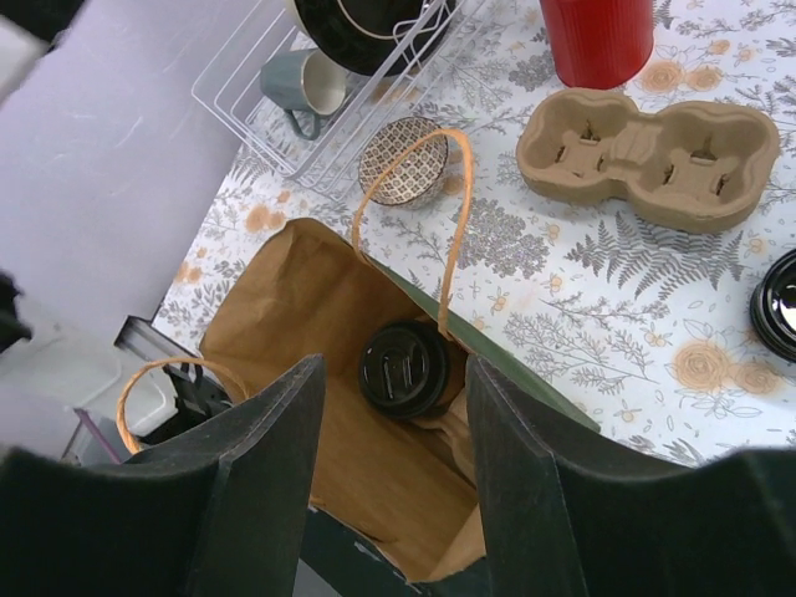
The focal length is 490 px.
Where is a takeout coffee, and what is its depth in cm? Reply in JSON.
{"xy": [404, 367], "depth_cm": 42.3}
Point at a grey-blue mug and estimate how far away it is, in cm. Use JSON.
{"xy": [299, 81], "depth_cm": 63.9}
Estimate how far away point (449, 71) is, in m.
0.66
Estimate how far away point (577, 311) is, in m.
0.49
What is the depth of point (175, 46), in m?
0.73
